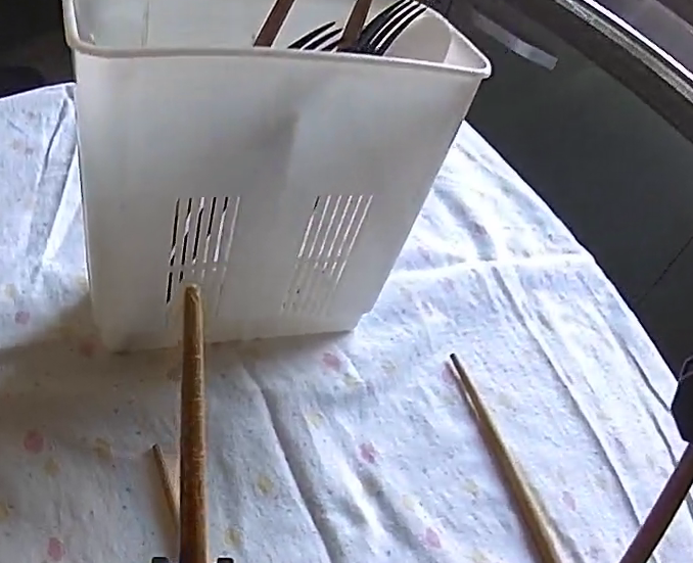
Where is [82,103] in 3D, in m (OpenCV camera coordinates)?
(-0.077, -0.058, 0.178)

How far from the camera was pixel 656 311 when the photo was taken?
27.27 inches

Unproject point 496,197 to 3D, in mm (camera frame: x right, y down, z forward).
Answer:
(111, -64, 454)

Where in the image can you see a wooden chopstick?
[192,411]

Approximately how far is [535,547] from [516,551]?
0.011 metres

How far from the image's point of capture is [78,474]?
23.0 cm

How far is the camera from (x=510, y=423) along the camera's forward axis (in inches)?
12.45

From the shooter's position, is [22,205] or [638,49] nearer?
[22,205]

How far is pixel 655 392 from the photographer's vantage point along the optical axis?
0.373 meters

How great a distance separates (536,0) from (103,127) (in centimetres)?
64.4

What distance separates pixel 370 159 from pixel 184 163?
0.068 metres

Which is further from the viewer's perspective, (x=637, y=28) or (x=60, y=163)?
(x=637, y=28)

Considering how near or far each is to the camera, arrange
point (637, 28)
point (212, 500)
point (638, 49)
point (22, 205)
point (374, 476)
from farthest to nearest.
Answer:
point (637, 28)
point (638, 49)
point (22, 205)
point (374, 476)
point (212, 500)

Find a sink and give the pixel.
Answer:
(680, 42)

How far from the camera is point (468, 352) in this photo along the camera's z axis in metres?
0.342

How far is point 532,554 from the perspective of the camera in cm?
26.9

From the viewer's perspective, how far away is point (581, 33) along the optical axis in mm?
646

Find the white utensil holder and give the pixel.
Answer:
(267, 206)

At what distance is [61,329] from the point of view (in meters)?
0.275

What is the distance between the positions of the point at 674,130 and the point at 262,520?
0.601m
